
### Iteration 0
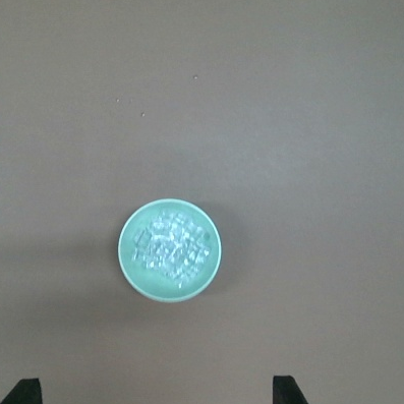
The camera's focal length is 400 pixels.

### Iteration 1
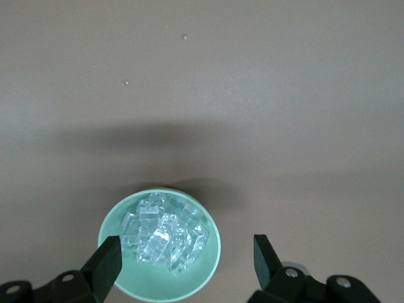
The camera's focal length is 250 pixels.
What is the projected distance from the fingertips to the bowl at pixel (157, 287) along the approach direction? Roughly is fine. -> 5 inches
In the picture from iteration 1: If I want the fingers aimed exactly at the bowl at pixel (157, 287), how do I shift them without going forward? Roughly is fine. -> left 2 inches and down 5 inches
